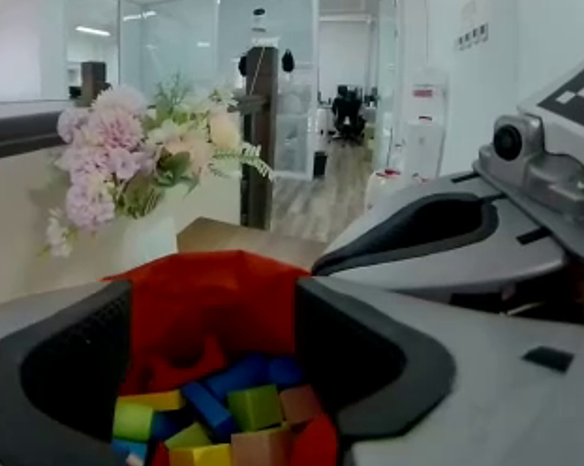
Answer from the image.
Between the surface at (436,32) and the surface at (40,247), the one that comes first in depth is the surface at (40,247).
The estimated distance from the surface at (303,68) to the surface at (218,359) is 3.36 m.
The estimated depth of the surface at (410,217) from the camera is 0.15 m.
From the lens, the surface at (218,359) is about 0.25 m away.
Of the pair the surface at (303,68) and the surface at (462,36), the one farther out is the surface at (303,68).
